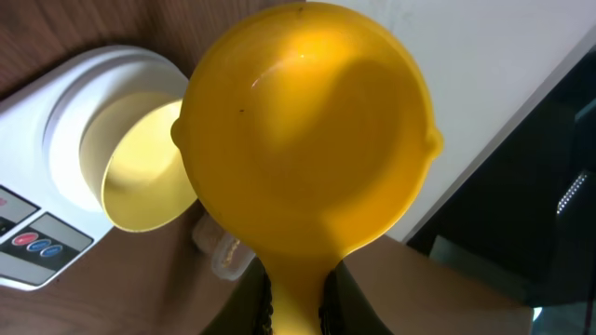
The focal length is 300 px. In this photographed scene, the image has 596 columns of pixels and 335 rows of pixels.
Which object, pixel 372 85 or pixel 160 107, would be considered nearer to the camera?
pixel 372 85

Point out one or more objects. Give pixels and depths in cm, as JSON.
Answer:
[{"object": "scoop", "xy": [307, 130], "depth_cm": 9.6}]

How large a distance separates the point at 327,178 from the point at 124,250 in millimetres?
369

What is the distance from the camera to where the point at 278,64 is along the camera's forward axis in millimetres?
90

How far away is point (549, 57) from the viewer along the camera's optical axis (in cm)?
37.0

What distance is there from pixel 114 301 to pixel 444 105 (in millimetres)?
561

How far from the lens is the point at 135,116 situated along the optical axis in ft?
0.677

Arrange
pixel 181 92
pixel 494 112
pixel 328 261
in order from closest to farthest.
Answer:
pixel 328 261 → pixel 181 92 → pixel 494 112

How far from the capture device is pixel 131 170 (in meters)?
0.267

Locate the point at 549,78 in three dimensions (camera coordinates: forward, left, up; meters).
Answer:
(0.387, -0.323, 0.116)

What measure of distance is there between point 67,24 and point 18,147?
0.092 meters

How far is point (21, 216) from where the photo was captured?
22.3 centimetres

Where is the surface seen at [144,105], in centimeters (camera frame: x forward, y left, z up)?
(21.8, 11.3, 4.5)

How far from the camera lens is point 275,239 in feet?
0.275

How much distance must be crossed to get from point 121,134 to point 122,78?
57 mm

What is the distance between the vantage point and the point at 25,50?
0.650 ft

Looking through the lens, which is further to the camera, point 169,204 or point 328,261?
point 169,204

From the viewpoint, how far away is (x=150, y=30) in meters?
0.269
